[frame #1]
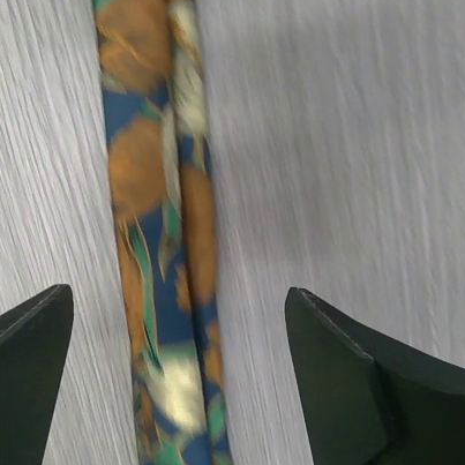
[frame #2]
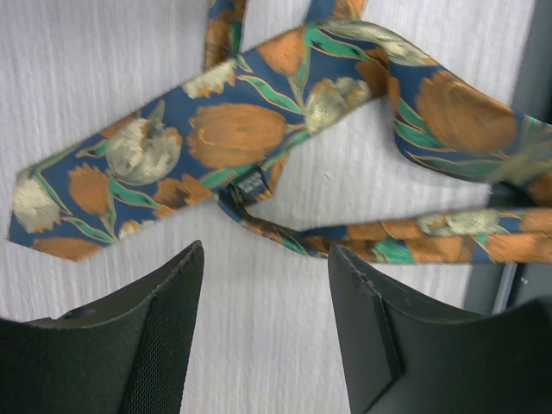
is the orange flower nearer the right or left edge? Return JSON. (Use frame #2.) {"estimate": "right"}
